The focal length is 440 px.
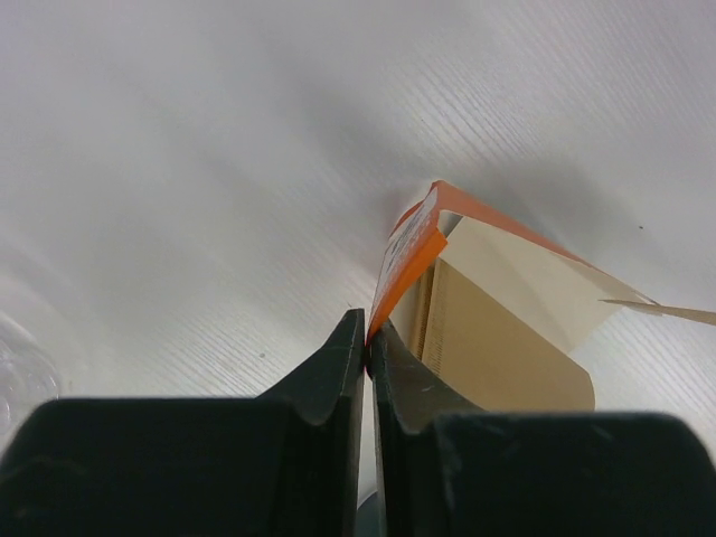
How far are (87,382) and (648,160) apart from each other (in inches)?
14.17

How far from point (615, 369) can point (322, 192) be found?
0.23m

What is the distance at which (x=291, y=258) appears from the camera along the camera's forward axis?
25.1 cm

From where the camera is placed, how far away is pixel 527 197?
0.851ft

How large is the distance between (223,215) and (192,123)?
5.0cm

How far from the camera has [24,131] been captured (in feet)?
0.72

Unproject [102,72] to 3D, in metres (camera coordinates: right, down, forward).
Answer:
(-0.132, -0.099, 0.217)

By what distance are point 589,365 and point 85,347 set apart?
12.41 inches

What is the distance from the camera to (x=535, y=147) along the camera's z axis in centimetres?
25.3

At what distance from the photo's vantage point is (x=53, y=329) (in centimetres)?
24.4

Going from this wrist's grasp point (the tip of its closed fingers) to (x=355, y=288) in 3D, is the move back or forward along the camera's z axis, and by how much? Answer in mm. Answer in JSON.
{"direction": "forward", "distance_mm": 110}

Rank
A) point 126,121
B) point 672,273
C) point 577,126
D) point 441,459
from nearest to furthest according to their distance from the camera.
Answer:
point 441,459 < point 126,121 < point 577,126 < point 672,273

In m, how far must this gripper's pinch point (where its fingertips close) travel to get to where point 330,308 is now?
0.11

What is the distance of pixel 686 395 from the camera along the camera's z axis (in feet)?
1.01

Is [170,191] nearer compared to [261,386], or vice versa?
[170,191]

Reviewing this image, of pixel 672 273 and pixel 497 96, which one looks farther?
pixel 672 273

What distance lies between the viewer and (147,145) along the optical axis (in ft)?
0.75

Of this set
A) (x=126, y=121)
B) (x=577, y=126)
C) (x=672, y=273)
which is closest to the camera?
(x=126, y=121)

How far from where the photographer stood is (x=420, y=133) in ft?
0.80

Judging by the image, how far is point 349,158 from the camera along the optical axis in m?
0.24

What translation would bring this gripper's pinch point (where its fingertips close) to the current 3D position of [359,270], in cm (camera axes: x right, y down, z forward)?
(-0.3, -1.9, 10.8)

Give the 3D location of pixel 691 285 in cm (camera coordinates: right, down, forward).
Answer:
(21.8, 1.1, 28.7)

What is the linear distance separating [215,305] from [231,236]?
4.2 centimetres

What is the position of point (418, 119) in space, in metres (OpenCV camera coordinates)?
(0.031, -0.083, 0.241)

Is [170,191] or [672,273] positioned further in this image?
[672,273]

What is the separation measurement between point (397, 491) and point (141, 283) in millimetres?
226

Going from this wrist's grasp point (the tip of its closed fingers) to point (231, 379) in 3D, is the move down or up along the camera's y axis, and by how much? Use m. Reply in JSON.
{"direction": "down", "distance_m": 0.048}
